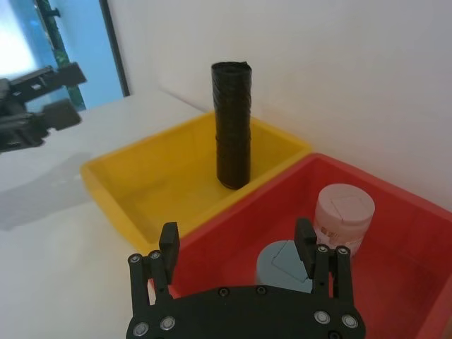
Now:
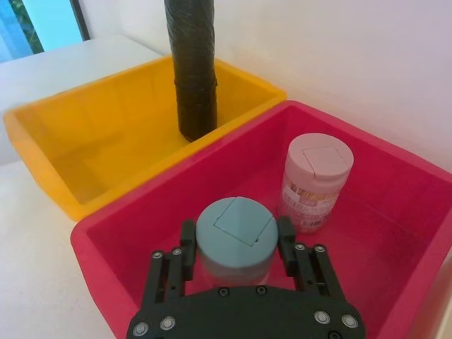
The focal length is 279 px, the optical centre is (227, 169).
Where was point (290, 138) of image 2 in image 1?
[318, 187]
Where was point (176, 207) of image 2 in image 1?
[222, 247]
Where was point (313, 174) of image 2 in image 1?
[341, 219]
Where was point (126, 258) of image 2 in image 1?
[182, 290]
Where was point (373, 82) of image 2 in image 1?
[388, 137]
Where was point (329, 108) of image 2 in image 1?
[350, 157]
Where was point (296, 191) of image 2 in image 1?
[326, 234]
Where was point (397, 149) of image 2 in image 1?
[413, 196]
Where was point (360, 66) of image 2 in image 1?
[376, 123]
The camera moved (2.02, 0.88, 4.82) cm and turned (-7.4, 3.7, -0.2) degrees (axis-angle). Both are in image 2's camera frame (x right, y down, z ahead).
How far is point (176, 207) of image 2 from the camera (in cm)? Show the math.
Same point in image 1: (222, 247)
Lens distortion: small
Corrected for the turn = (222, 247) rotated by (7.4, -3.7, 0.2) degrees = (204, 209)
Parallax in x = 204 - 176 = 28 px
Pixels from centre = 204 - 227 = -23 px
Depth = (focal length · move right - pixels from centre · move ahead) / parallax = (279 · 2.02 - (-23) · 4.82) / 28 = (563.58 - (-110.86)) / 28 = 674.44 / 28 = 24.1 cm
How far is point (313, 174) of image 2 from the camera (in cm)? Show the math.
Same point in image 1: (341, 219)
Lens distortion: small
Corrected for the turn = (341, 219) rotated by (7.4, -3.7, 0.2) degrees = (319, 182)
Parallax in y = 182 - 174 = 8 px, too small to triangulate
Estimated depth ≈ 19.8 cm
